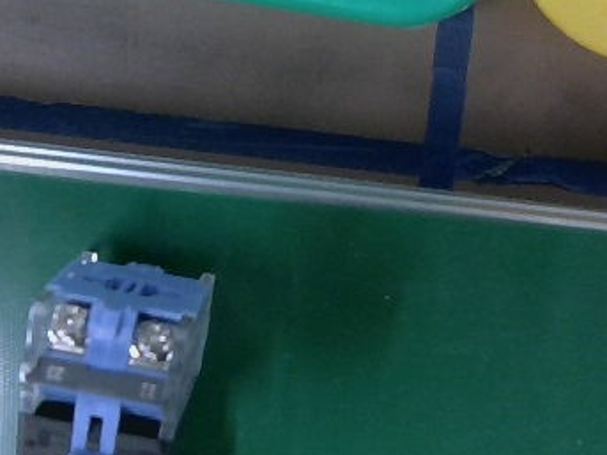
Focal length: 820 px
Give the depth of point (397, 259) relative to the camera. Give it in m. 0.174 m
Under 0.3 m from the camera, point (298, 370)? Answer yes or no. Yes
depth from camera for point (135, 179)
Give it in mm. 173 mm
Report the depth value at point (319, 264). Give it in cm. 17.5 cm
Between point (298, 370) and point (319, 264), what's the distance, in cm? 2.5 cm
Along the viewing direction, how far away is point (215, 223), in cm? 17.4 cm
